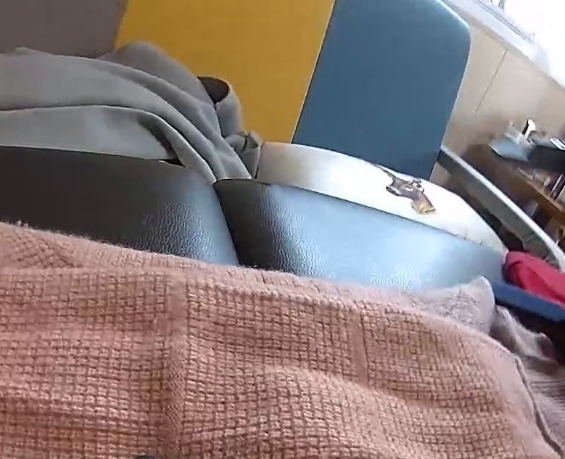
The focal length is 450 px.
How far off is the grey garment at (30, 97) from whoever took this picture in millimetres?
about 524mm
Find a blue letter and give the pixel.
not in the image
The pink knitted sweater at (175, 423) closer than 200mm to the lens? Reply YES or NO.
YES
